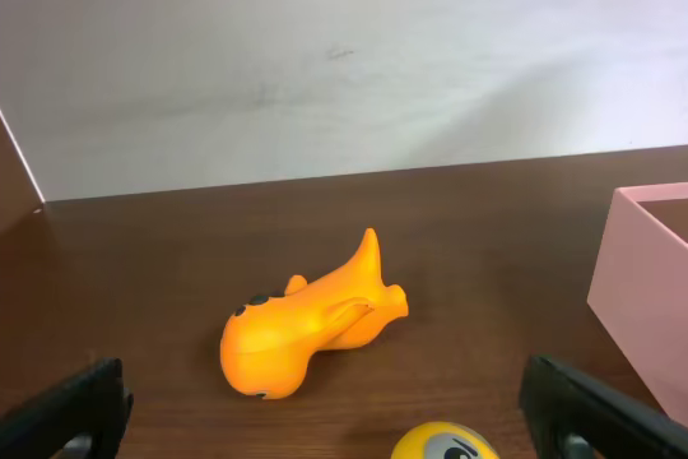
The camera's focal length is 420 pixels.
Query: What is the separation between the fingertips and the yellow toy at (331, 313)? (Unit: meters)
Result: 0.189
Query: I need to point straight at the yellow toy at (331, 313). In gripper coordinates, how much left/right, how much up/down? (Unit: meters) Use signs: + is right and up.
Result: (0.002, -0.103)
